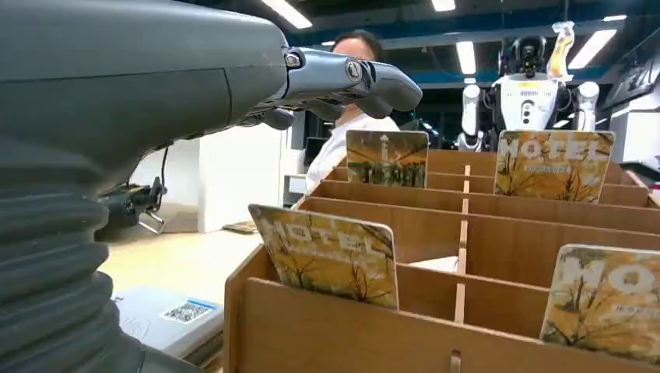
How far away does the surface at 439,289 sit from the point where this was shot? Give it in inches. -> About 6 inches
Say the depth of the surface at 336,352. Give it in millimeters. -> About 144 millimeters
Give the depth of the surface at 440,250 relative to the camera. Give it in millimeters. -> About 198 millimeters
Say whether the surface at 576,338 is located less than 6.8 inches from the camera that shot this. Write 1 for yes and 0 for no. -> 1
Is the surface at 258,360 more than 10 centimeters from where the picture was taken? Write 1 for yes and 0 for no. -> 1
